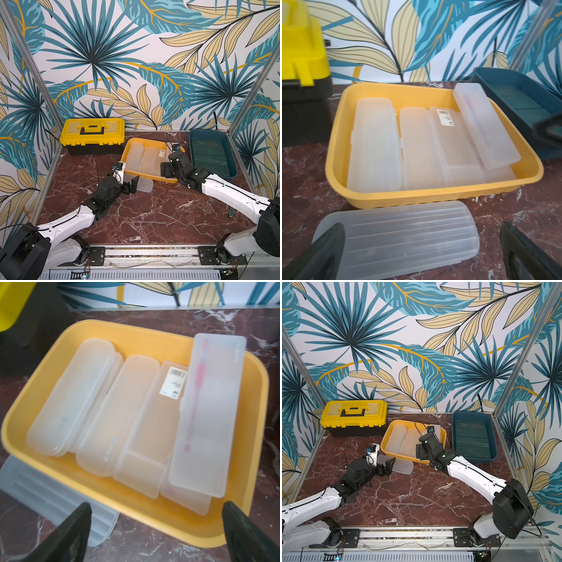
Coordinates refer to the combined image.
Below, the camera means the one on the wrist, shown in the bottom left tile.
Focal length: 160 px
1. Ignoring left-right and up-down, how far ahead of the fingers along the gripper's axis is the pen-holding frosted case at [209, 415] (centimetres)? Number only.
12.1
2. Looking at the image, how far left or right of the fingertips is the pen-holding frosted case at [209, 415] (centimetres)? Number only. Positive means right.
6.7
